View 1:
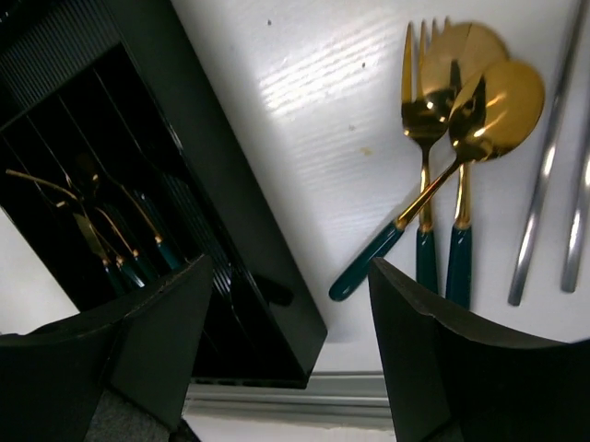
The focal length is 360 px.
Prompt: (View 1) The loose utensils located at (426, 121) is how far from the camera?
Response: 184mm

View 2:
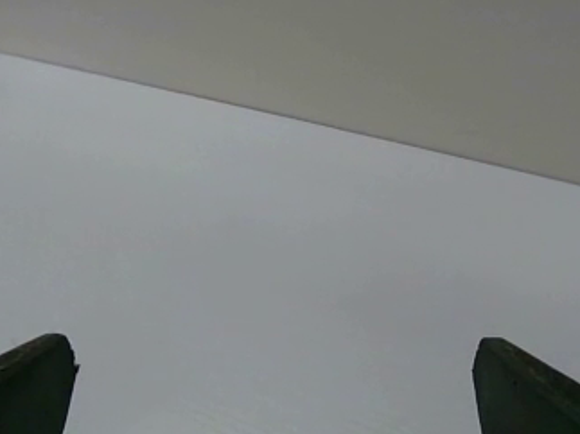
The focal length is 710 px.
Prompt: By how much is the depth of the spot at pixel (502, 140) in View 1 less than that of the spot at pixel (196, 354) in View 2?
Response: 296mm

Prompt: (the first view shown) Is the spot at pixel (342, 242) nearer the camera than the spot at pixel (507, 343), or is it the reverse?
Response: the spot at pixel (507, 343)

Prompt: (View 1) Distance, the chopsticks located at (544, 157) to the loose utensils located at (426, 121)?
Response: 62mm

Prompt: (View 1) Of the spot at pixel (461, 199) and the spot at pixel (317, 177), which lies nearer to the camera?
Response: the spot at pixel (461, 199)

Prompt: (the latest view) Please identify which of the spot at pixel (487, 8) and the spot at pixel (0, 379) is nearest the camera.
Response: the spot at pixel (0, 379)

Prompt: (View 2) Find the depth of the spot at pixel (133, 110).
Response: 626mm

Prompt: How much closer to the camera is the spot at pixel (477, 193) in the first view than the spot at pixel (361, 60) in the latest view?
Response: 252mm

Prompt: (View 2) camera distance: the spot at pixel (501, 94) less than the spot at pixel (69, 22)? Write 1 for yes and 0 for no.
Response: 1

